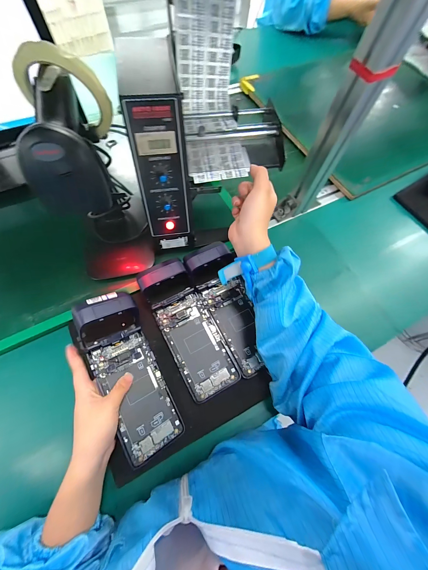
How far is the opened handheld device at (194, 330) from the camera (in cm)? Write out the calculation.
Endpoints: (157, 264), (219, 392)
Actual span ≈ 22.4 cm
Span in pixels = √((219 − 157)² + (392 − 264)²) = 142 px
Focal length ≈ 230 px
Depth = focal length × actual span ÷ span in pixels = 230 × 22.4 ÷ 142 = 36.3 cm
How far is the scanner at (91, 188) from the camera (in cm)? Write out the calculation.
Endpoints: (39, 67), (152, 266)
Actual span ≈ 32.3 cm
Span in pixels = √((152 − 39)² + (266 − 67)²) = 229 px
Depth = focal length × actual span ÷ span in pixels = 230 × 32.3 ÷ 229 = 32.4 cm
